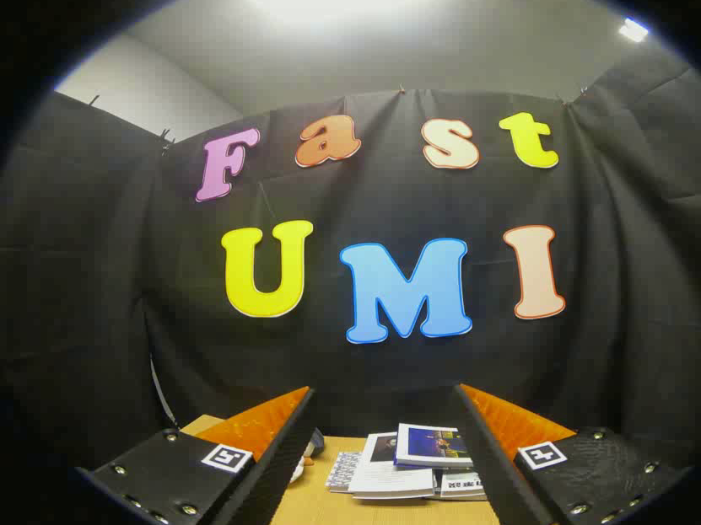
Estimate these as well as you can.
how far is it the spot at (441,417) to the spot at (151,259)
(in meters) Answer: 1.290 m
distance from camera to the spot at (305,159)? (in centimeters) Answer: 86.4 cm
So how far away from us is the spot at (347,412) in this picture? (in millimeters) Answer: 696 mm
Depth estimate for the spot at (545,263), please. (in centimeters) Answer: 62.2 cm
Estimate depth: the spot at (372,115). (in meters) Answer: 0.830 m
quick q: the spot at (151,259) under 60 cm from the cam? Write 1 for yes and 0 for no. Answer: 0
